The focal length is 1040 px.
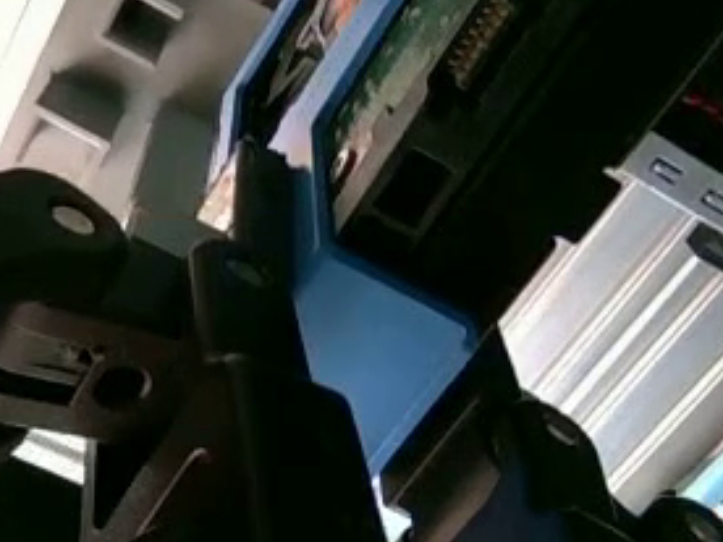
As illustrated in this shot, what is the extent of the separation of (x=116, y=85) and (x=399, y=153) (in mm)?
387

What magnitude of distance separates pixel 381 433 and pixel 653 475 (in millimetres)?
531

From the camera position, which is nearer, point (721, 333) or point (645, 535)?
point (645, 535)

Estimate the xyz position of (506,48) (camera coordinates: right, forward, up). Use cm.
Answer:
(1.7, 12.8, 2.7)

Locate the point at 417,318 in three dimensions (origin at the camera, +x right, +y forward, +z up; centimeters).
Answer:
(0.7, 13.3, -0.6)

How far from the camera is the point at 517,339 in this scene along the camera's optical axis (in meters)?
0.581

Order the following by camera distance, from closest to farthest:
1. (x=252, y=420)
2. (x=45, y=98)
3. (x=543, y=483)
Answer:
(x=252, y=420) < (x=543, y=483) < (x=45, y=98)

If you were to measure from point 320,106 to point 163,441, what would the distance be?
0.248 ft

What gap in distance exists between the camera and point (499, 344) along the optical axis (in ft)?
0.474

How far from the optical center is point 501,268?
0.137 meters

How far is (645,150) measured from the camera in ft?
1.135

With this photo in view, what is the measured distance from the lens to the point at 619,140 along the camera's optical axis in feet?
0.426

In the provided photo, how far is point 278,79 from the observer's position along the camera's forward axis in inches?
8.64

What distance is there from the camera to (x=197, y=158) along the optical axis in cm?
45.8

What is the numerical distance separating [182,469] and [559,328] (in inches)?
19.74

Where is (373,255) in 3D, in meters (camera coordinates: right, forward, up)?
(0.001, 0.136, 0.002)

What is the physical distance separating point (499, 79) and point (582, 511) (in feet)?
0.171

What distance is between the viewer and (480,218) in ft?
0.438

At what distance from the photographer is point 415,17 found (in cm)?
15.0

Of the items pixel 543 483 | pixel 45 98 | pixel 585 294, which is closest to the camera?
pixel 543 483

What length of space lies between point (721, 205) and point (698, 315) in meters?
0.237

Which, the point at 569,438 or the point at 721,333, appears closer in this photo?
the point at 569,438

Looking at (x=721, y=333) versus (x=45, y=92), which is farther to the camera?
(x=721, y=333)
